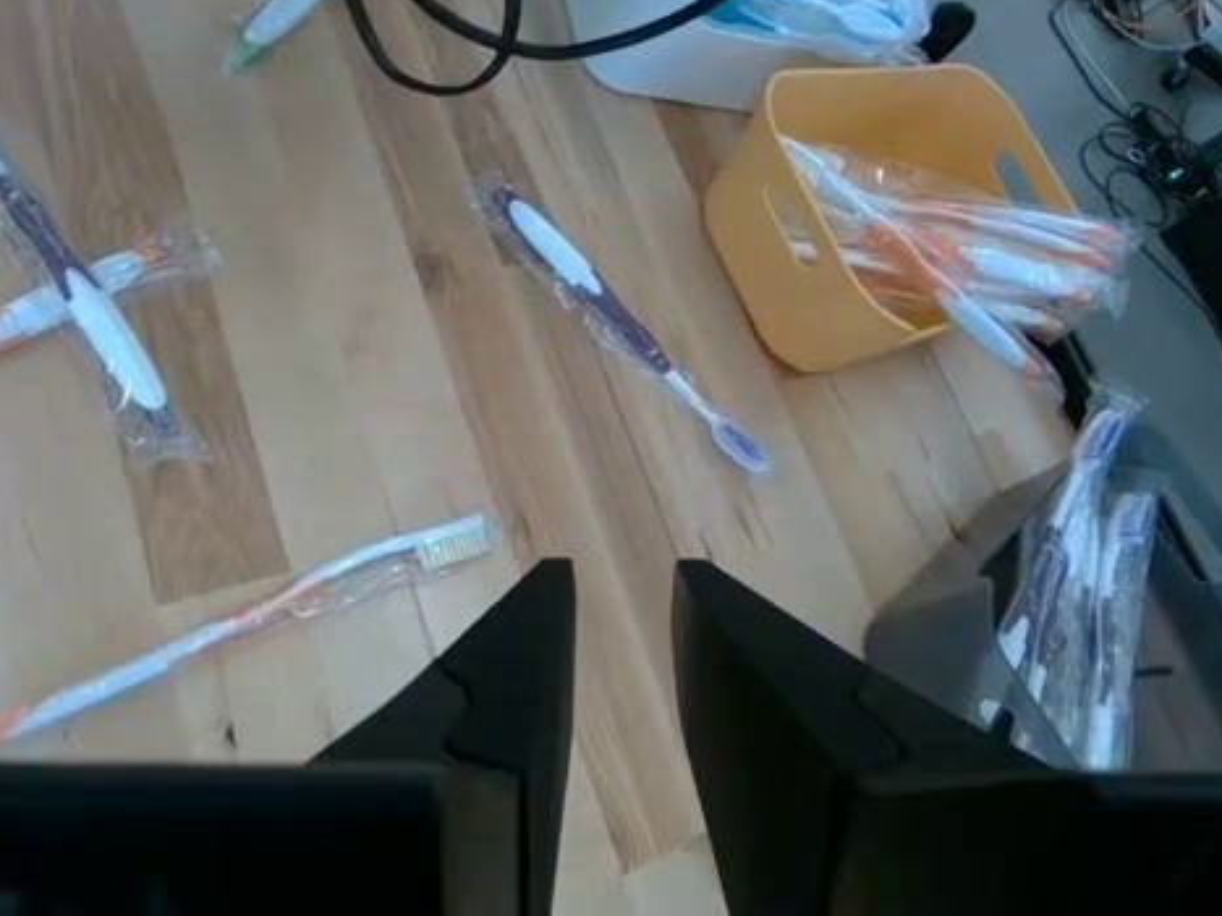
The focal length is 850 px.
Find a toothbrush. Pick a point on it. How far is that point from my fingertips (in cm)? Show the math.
Where the fingertips would meet: pixel (630, 593), depth ≈ 10.9 cm
Toothbrush: pixel (571, 265), depth ≈ 40.7 cm
Forward = object depth − fingertip depth = 40.7 − 10.9 = 29.8 cm
Right of the fingertips ≈ 0.1 cm
Down from the fingertips ≈ -10.7 cm
Distance = √(forward² + right² + down²) = √(29.8² + 0.1² + (-10.7)²) = 31.7 cm
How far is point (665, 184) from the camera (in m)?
0.466
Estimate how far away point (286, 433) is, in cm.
32.9
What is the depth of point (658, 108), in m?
0.487
